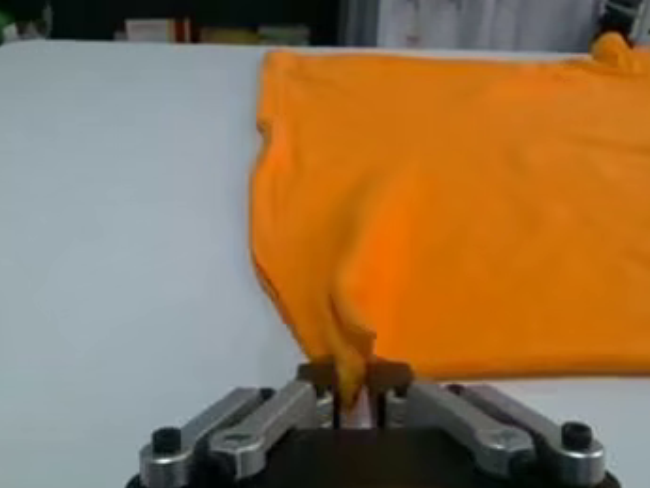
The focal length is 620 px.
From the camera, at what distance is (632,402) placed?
230mm

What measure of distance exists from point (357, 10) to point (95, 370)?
5.414 ft

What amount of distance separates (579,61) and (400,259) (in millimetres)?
428

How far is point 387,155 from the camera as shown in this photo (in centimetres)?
40.8

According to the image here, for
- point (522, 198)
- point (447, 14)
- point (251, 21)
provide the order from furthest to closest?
1. point (251, 21)
2. point (447, 14)
3. point (522, 198)

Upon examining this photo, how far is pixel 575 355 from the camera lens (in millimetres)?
248

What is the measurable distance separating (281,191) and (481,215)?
0.114 metres

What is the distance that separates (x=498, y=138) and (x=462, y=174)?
7.3 centimetres

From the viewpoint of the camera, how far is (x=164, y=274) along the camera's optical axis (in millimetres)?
290

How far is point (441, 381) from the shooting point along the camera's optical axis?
0.786 feet

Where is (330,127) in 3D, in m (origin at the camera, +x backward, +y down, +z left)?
(-0.448, -0.085, -0.004)

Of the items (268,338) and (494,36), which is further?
(494,36)

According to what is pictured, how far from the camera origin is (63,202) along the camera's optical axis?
0.344 metres

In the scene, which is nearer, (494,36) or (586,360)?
(586,360)

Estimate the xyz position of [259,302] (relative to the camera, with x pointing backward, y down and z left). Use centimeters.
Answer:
(-27.5, 2.6, 2.9)

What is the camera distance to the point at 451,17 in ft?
5.083

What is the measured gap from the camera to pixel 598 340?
25.6cm

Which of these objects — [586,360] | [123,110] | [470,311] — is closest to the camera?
[586,360]

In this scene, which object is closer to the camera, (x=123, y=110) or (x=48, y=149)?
(x=48, y=149)

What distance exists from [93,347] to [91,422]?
0.040 meters

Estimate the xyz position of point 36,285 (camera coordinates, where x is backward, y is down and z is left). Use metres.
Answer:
(-0.278, 0.019, 0.130)

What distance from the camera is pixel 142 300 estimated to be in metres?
0.273

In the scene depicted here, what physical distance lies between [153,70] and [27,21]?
1454 mm
